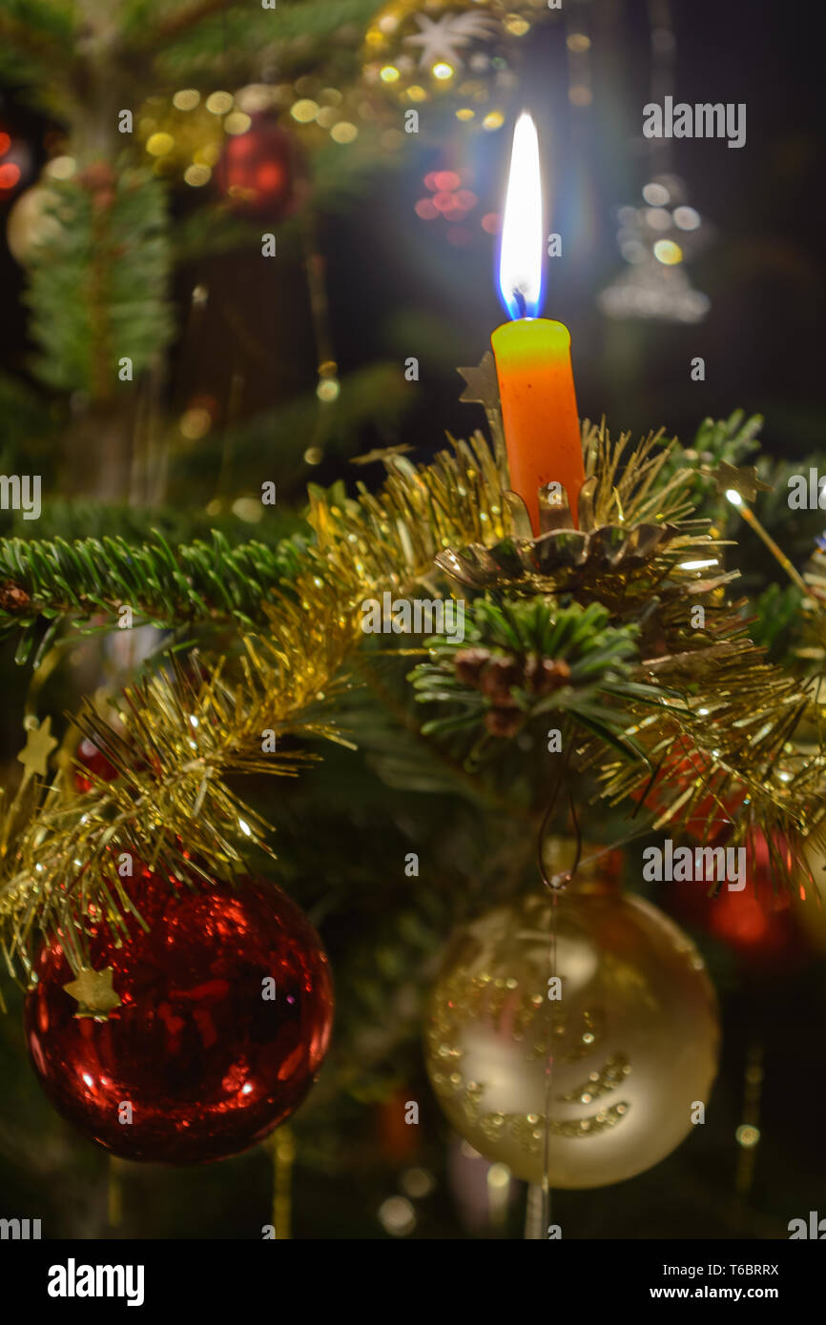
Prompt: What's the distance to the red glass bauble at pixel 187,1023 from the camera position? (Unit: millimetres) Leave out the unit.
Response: 275

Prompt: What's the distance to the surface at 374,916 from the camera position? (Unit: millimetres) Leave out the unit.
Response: 412

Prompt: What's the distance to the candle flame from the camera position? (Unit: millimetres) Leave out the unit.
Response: 277

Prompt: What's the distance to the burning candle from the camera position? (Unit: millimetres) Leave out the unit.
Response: 250

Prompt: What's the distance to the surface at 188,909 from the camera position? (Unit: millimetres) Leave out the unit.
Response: 279

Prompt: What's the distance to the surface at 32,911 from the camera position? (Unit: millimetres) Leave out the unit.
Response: 269

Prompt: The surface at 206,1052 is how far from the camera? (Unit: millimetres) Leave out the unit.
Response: 276

